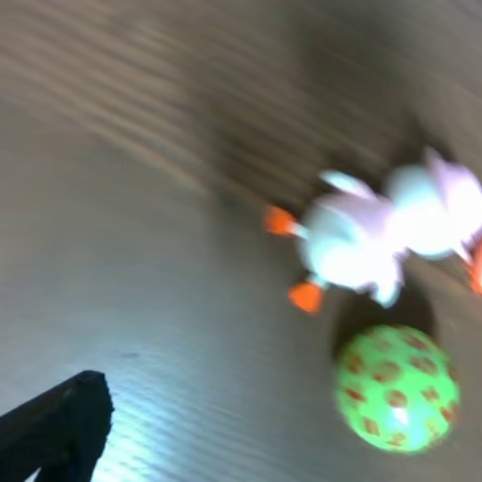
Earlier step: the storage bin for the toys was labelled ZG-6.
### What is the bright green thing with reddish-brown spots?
A spotted ball

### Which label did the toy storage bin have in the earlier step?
The toy storage bin was labelled ZG-6.

### How far to the left or right of where the gripper is pointing is the spot at (380, 229)?
right 5.0 cm

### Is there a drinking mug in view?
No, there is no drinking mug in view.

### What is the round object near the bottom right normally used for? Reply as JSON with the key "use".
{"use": "playing, such as throwing, rolling or bouncing"}

